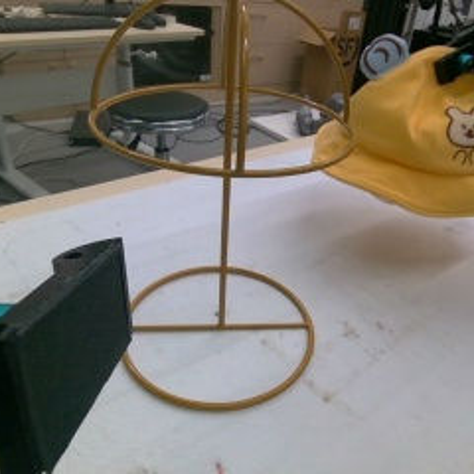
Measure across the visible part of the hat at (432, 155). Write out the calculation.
Physical size ≈ 14.0 cm
Edge pixels: (410, 210), (464, 76)
Size in the image = √((464 - 410)² + (210 - 76)²) = 144 px
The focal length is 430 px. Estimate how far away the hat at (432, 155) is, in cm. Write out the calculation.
Distance from the camera = focal length × physical size / size in the image = 430 × 14.0 / 144 = 41.8 cm
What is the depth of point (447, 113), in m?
0.392
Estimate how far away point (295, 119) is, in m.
2.840
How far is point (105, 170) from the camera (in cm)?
196.9
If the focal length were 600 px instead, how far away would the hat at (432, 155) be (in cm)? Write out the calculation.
Distance from the camera = focal length × physical size / size in the image = 600 × 14.0 / 144 = 58.3 cm
